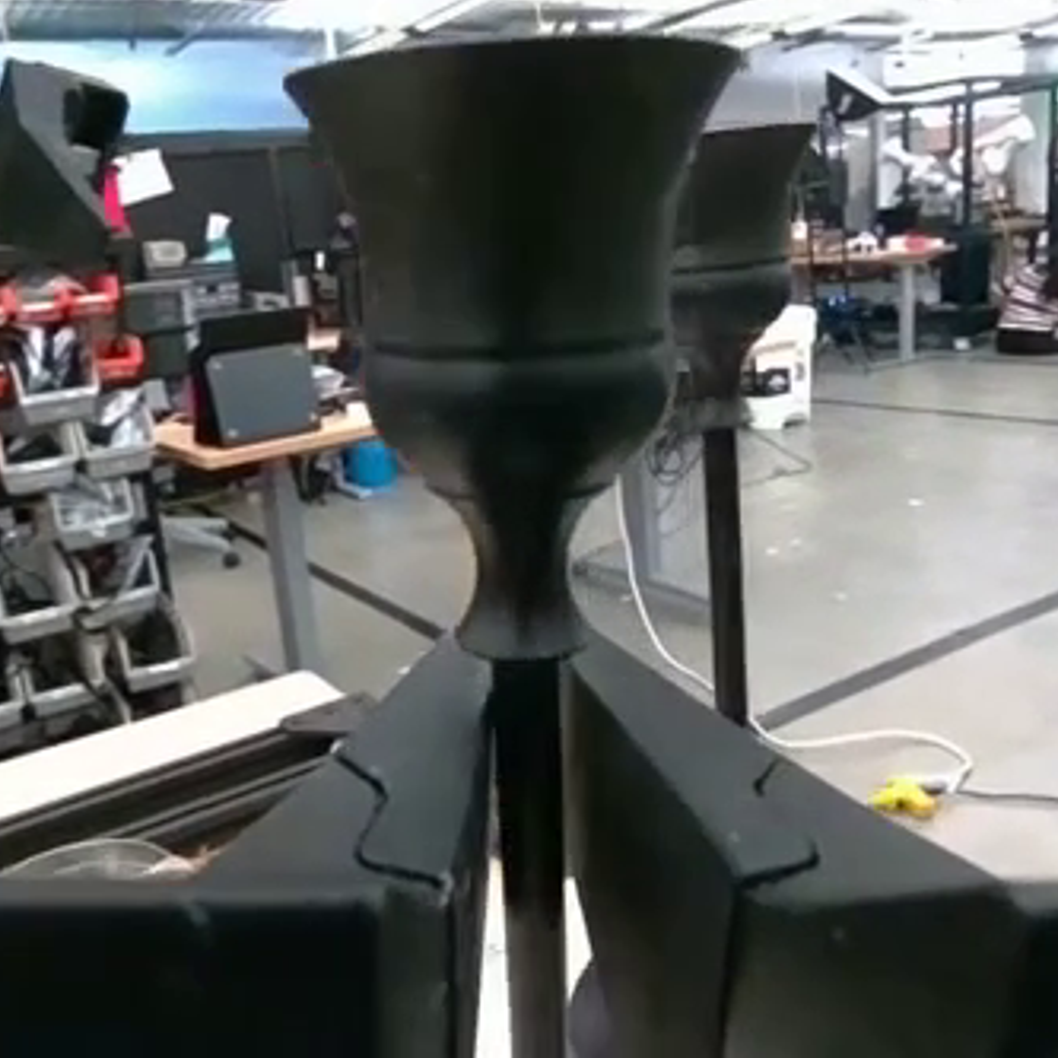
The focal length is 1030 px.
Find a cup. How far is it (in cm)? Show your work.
Position in the image: (503, 173)
Edges: (512, 41), (549, 659)
Span in the image = √((549 - 512)² + (659 - 41)²) = 619 px
True span ≈ 5.2 cm
Depth = focal length × true span / span in the image = 1030 × 5.2 / 619 = 8.7 cm
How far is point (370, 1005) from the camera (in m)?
0.036
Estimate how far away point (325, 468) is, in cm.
476.0
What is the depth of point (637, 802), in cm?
7.7
